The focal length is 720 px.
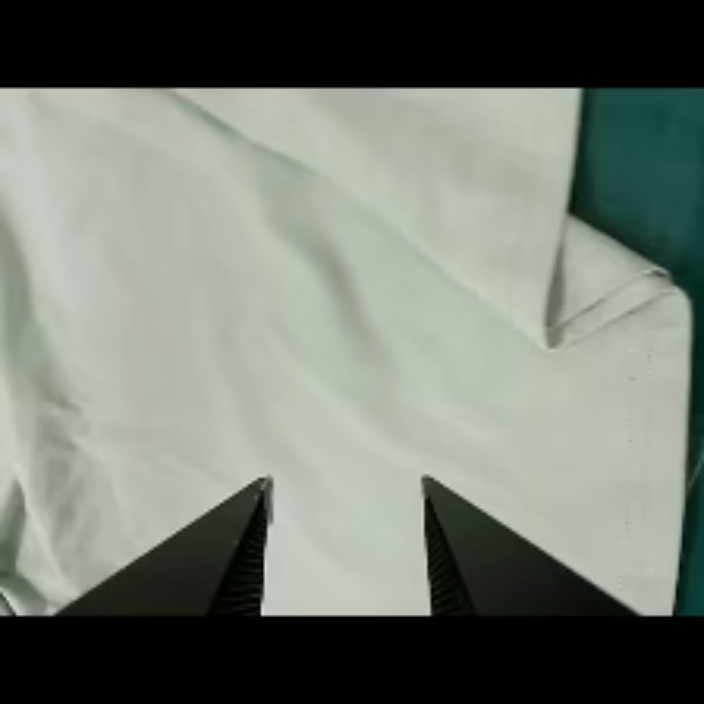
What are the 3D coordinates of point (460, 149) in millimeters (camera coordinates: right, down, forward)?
(67, -104, 310)

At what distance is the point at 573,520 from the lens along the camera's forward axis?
1.050 feet

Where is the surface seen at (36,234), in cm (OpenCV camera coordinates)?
(-16.2, -9.4, 43.3)

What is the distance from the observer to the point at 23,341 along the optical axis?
1.485 ft

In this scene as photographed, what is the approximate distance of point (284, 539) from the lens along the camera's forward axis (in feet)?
1.29

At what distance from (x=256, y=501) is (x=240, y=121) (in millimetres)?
260

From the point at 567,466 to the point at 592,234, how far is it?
0.10 m

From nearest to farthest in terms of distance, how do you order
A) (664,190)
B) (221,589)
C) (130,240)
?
(221,589) → (664,190) → (130,240)

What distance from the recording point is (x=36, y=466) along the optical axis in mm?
465

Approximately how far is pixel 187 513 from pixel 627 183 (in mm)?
285

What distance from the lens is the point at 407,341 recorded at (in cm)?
34.0

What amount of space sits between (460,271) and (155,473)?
0.710 feet

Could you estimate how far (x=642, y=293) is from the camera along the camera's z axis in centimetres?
28.5

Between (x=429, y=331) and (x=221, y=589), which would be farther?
(x=429, y=331)

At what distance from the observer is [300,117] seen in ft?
1.12

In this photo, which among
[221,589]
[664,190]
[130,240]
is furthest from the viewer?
[130,240]

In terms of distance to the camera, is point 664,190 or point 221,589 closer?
point 221,589

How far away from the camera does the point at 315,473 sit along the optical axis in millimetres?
375

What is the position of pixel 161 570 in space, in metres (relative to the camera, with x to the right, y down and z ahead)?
(-0.023, 0.029, 0.115)

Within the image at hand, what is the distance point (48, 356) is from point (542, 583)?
391 mm

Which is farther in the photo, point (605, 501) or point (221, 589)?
point (605, 501)

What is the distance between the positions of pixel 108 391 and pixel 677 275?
0.31 metres

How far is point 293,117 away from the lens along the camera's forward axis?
342 millimetres
